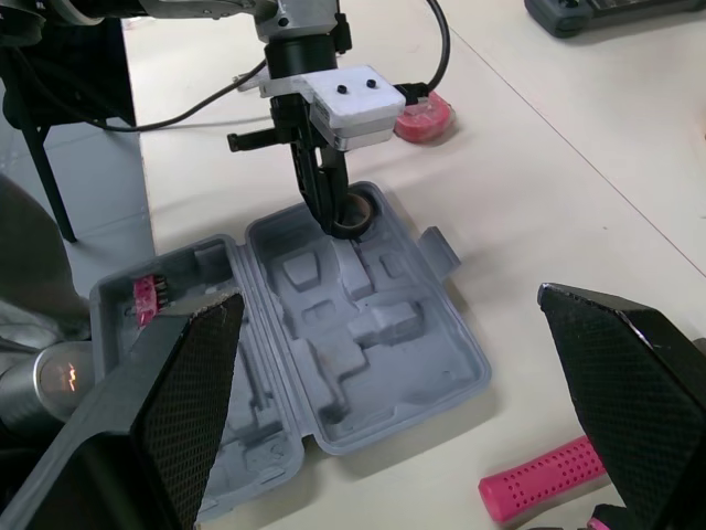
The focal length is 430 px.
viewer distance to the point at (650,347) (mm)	66
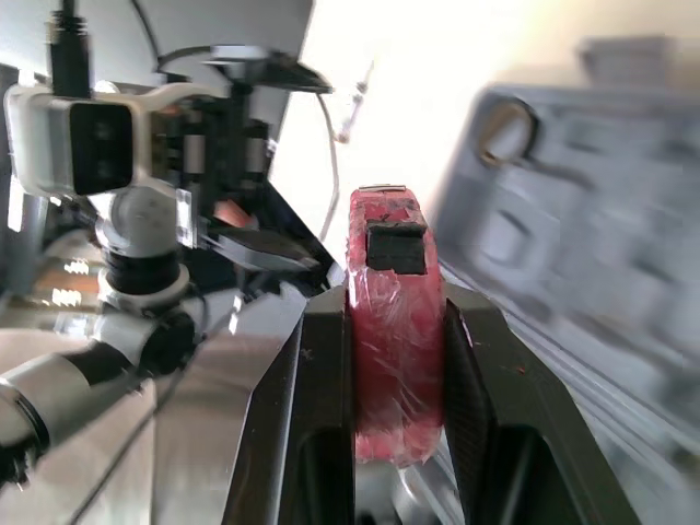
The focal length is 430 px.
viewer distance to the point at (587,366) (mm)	189
